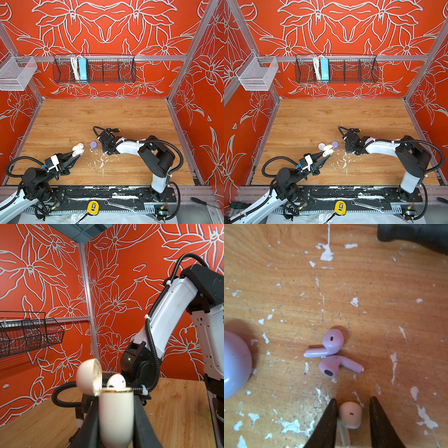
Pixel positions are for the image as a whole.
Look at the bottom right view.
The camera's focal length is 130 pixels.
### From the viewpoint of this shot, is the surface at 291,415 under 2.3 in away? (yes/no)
no

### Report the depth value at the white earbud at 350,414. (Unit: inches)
About 3.6 in.

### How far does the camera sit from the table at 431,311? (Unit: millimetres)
Roughly 87 mm.

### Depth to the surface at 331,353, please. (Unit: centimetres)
Estimated at 9.6 cm.

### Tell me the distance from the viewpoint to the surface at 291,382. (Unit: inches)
The depth is 4.3 in.

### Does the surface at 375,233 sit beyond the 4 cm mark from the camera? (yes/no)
yes

